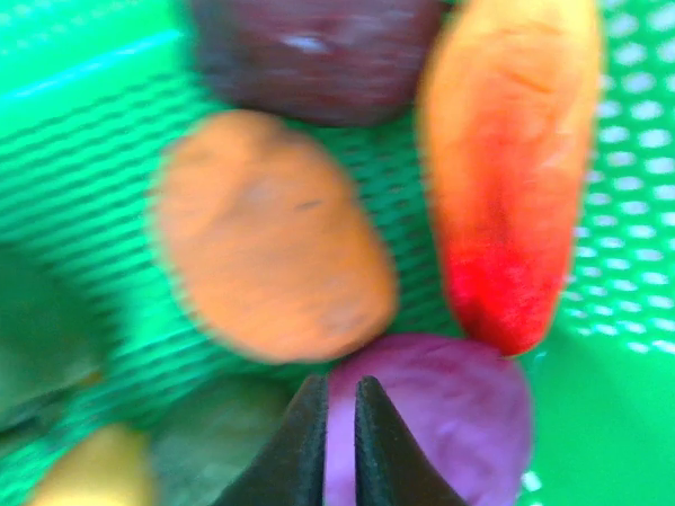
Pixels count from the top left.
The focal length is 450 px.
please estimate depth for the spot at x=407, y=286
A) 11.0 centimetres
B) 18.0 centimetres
B) 18.0 centimetres
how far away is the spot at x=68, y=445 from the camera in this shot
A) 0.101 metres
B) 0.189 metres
B) 0.189 metres
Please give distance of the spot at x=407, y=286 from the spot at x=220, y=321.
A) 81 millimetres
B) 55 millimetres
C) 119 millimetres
A) 81 millimetres
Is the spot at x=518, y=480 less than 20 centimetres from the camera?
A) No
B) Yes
B) Yes
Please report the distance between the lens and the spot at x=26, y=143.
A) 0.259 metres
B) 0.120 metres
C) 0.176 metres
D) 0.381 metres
C) 0.176 metres
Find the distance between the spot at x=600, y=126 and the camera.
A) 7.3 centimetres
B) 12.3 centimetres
B) 12.3 centimetres
